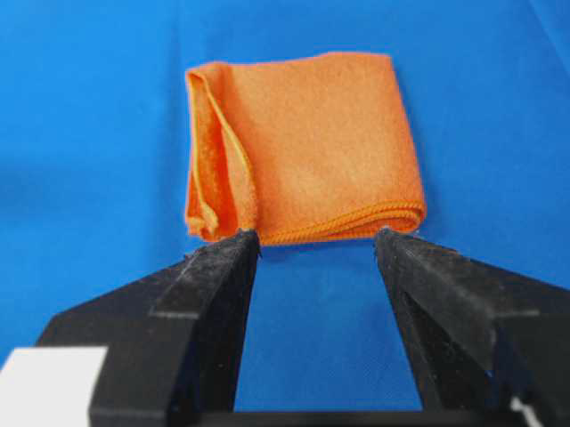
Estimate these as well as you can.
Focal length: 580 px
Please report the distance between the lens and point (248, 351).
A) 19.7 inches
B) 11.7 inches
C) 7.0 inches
B
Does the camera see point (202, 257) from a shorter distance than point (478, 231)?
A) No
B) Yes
B
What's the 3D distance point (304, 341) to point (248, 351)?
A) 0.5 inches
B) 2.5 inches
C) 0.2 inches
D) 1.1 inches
D
